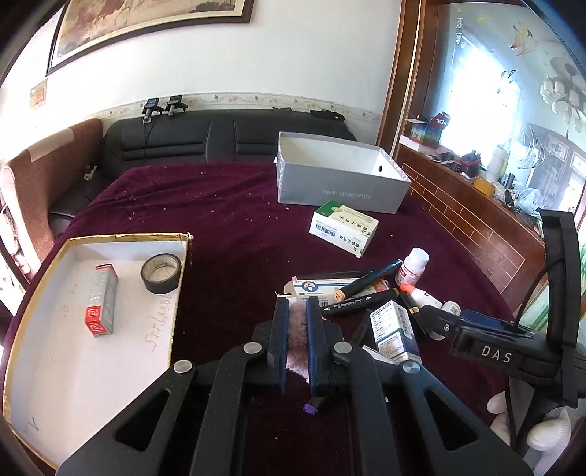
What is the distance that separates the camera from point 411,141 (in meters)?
1.12

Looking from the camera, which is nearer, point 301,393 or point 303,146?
point 301,393

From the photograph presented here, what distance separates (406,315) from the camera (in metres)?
0.21

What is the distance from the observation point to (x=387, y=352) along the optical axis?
0.18m

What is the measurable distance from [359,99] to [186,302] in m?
1.87

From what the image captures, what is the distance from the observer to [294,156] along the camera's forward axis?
54.8 cm

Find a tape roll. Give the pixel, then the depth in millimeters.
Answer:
(160, 272), 261 millimeters

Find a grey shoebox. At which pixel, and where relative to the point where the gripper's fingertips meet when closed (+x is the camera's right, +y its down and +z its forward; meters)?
(340, 175), offset (0.090, -0.173, 0.283)

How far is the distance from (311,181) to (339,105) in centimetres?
148.0

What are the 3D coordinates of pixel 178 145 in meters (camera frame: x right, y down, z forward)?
(-0.724, -0.635, 1.166)

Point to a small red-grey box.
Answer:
(102,305)

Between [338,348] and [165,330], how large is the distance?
0.672 feet

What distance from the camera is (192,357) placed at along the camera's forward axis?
18.7 cm

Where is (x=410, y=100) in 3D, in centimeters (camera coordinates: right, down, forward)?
(75.4, -95.1, 108.6)

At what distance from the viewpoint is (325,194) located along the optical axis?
0.45m

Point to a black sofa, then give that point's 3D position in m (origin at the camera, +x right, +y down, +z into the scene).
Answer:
[219,135], at (-0.461, -0.690, 1.214)

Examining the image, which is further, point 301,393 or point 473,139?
point 473,139

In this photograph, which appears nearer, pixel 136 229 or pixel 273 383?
pixel 273 383

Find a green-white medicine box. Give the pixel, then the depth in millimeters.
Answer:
[344, 227], 347 millimeters

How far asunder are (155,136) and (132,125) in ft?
0.76

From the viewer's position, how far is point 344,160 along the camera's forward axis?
1.871 feet

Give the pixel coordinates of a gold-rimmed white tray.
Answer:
(44, 348)

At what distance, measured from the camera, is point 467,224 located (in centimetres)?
80.4
